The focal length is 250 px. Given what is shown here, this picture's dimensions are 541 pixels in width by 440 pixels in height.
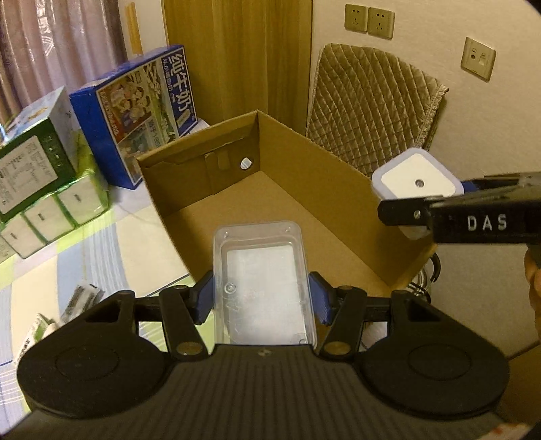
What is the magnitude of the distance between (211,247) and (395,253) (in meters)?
0.257

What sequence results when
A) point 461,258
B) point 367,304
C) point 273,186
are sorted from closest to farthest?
point 367,304 < point 273,186 < point 461,258

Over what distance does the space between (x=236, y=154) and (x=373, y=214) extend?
9.76 inches

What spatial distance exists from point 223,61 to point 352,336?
0.734 metres

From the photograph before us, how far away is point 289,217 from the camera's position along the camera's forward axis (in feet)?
1.345

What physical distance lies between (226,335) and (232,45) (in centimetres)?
72.4

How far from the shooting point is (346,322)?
0.072 meters

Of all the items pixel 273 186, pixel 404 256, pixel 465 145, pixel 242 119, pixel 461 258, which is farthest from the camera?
pixel 461 258

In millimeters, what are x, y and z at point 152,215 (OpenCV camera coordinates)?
(-199, 1, 421)

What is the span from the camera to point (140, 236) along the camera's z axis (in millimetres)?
391

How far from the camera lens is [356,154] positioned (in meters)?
0.750

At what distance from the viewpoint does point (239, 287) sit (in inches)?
5.06

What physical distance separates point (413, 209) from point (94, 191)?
47.9cm

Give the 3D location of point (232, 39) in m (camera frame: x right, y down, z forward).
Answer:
(-0.089, -0.488, 0.579)

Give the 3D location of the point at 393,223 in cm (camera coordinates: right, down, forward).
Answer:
(8.9, 0.6, 15.9)

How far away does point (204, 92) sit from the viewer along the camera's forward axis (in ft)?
2.105

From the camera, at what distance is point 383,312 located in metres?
0.084

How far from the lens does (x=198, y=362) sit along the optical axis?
0.179 ft

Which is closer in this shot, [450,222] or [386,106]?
[450,222]

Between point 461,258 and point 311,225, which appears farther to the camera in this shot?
point 461,258

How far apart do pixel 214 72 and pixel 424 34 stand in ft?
1.929

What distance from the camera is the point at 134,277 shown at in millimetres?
339

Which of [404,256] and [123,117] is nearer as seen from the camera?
[404,256]
